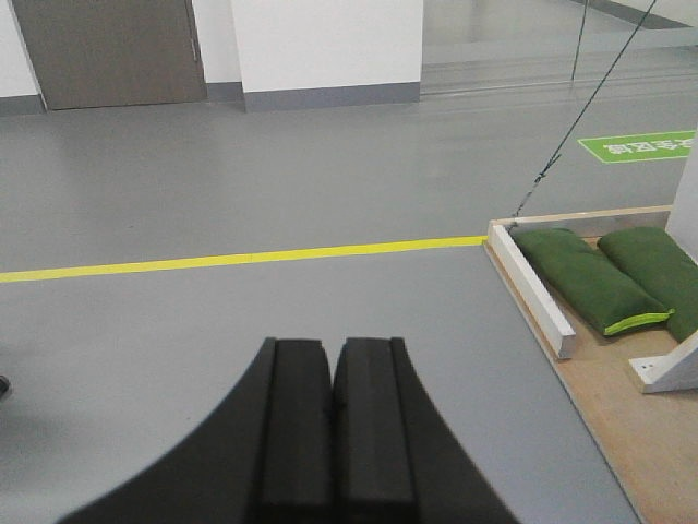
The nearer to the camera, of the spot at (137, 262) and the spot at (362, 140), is the spot at (137, 262).
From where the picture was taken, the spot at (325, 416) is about 11 centimeters away.
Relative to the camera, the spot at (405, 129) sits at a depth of 260 centimeters.
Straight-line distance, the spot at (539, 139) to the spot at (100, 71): 235 centimeters.
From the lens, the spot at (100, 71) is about 302 centimeters away.
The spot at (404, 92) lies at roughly 293 centimeters from the camera.
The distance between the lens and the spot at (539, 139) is 242 centimeters.
